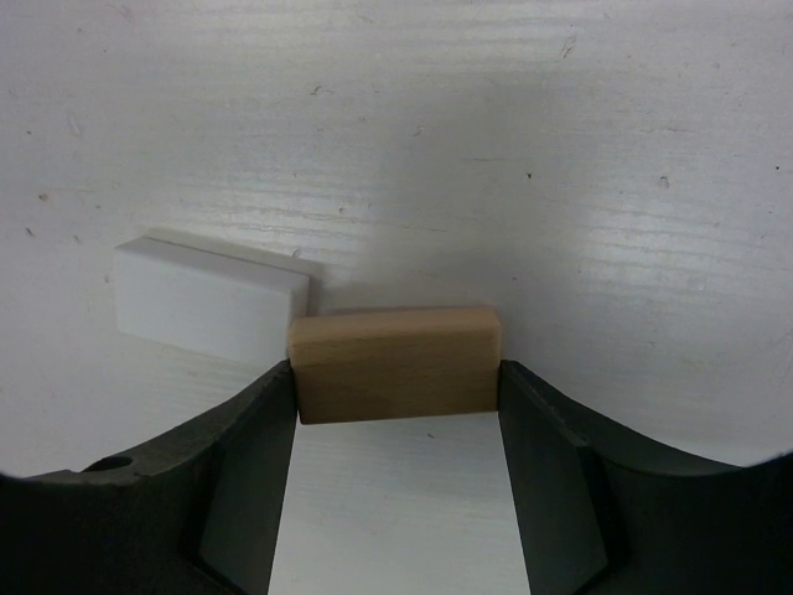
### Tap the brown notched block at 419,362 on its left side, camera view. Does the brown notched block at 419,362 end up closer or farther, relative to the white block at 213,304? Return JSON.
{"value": "farther"}

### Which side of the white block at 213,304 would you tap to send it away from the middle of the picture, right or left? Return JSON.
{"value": "right"}

